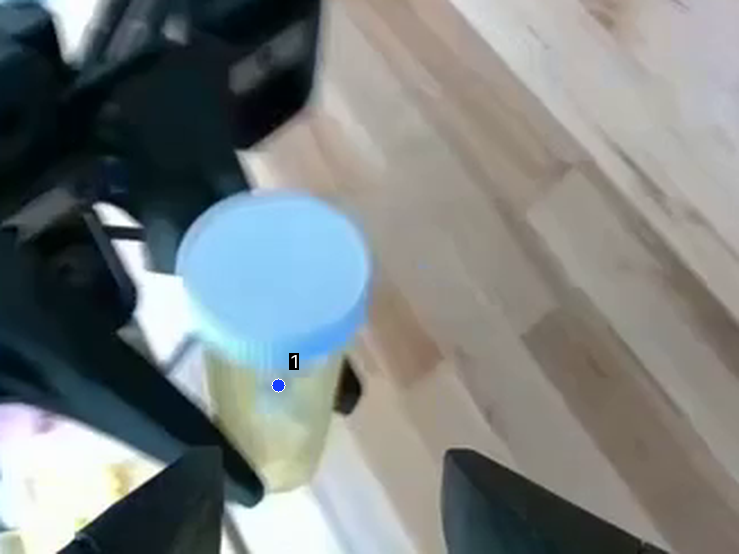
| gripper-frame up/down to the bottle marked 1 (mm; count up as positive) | +14 |
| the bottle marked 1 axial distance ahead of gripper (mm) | 5 |
